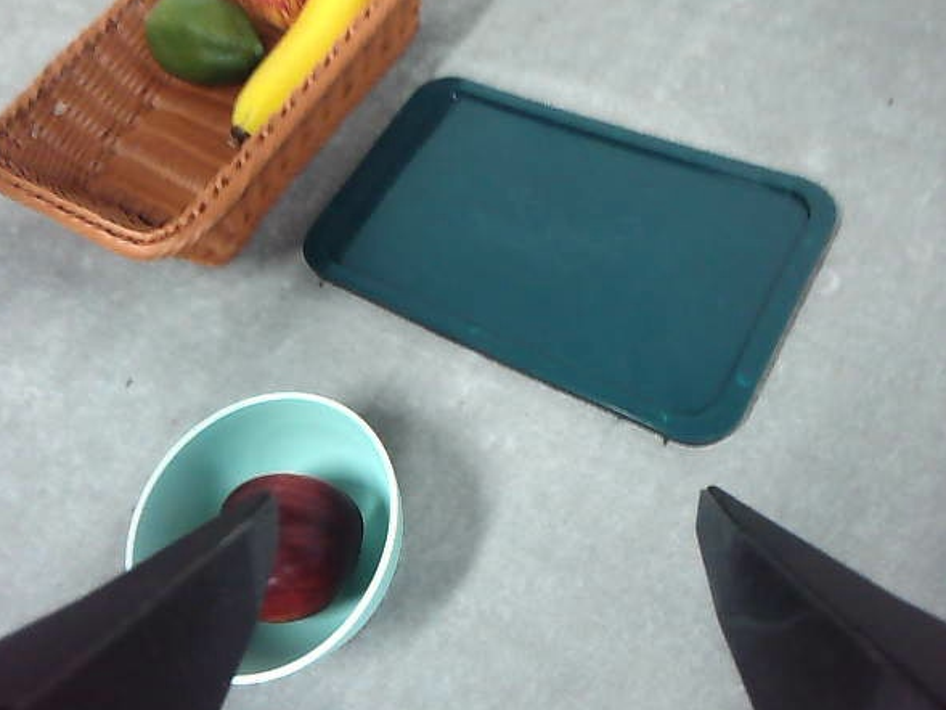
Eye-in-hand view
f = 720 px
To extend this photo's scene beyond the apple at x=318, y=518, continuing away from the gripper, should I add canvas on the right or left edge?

left

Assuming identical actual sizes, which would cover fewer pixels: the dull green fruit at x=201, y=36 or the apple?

the dull green fruit

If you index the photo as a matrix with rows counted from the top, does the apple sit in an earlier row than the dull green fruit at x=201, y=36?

no

